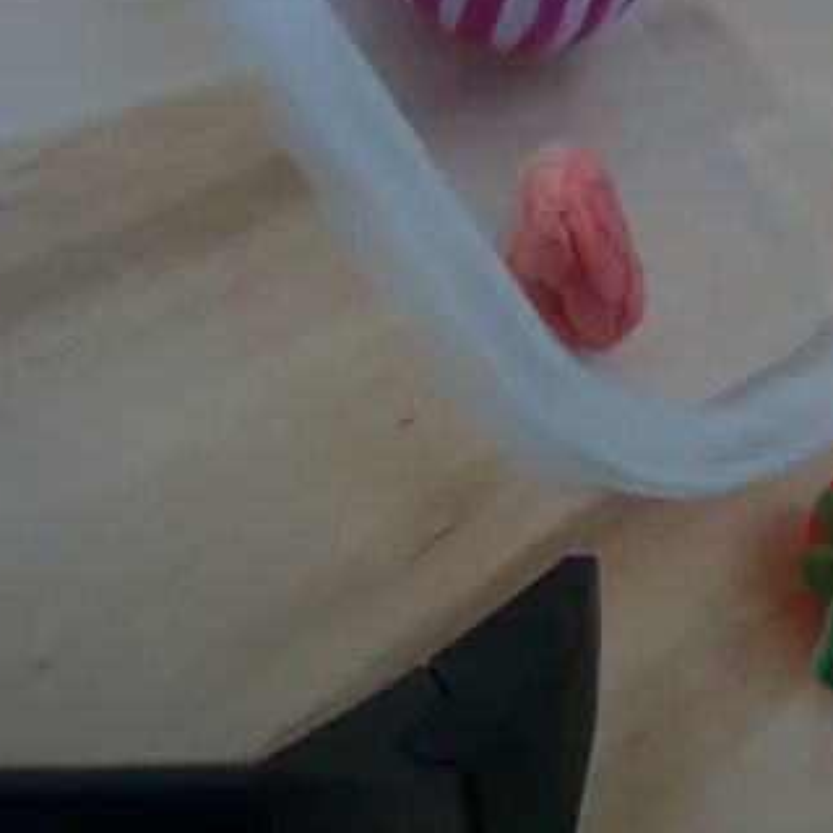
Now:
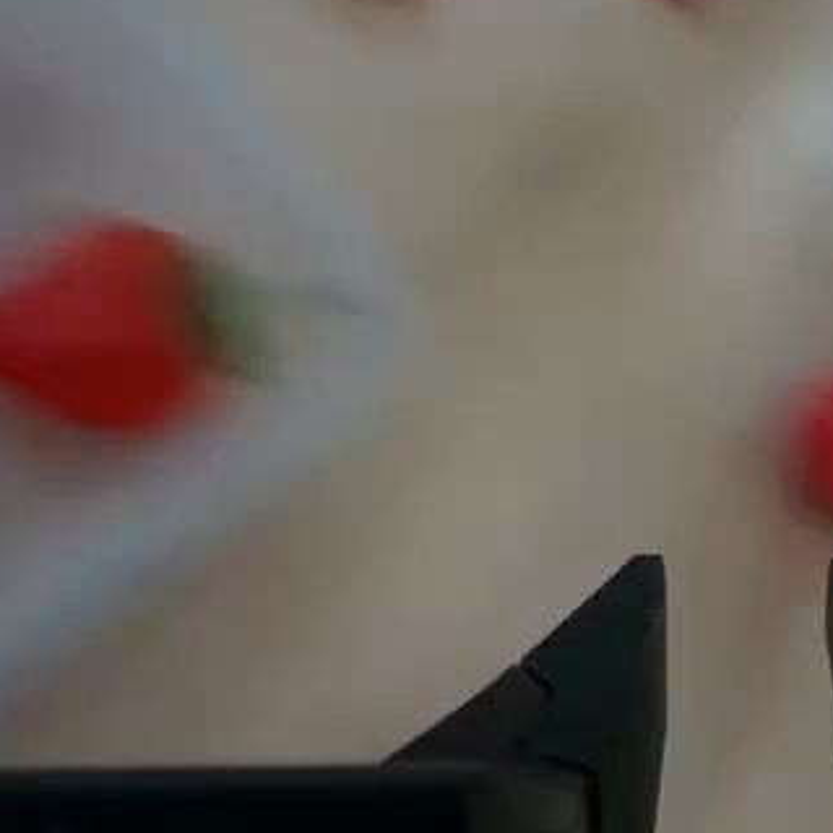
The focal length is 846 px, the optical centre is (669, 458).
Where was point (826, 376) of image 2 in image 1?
out of view
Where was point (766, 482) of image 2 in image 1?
out of view
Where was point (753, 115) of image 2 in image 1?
out of view
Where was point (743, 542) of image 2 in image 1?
out of view
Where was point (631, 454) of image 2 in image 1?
out of view
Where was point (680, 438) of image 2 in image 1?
out of view
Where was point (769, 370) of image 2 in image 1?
out of view
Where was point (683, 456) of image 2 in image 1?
out of view
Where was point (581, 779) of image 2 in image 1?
on the gripper
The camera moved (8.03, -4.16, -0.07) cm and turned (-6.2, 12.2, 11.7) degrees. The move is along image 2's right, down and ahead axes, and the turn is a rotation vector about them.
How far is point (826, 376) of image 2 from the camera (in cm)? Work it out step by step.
Match in image 1: out of view, so can't triangulate
Depth by eye ≈ 28.2 cm
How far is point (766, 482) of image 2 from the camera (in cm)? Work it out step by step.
Match in image 1: out of view, so can't triangulate
Depth by eye ≈ 24.9 cm
